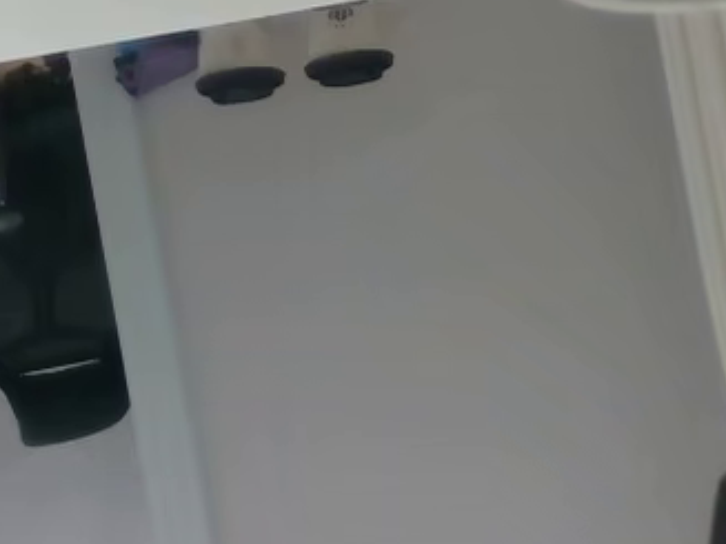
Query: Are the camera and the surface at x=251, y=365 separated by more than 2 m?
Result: No.
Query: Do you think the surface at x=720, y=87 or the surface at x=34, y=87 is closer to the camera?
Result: surface at x=720, y=87
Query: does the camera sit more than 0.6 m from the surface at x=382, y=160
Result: Yes.
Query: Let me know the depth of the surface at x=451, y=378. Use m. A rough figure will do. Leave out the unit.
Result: 1.5
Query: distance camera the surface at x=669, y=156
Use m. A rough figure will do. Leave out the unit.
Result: 1.4
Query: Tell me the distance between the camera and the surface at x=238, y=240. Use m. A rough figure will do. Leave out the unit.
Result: 1.5
